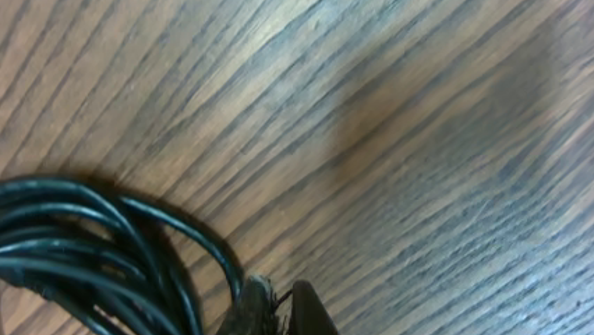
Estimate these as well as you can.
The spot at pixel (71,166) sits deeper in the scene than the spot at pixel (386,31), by 2.4 cm.
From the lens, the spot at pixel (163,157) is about 13.6 cm away.
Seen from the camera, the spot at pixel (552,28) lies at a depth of 11.1 cm.
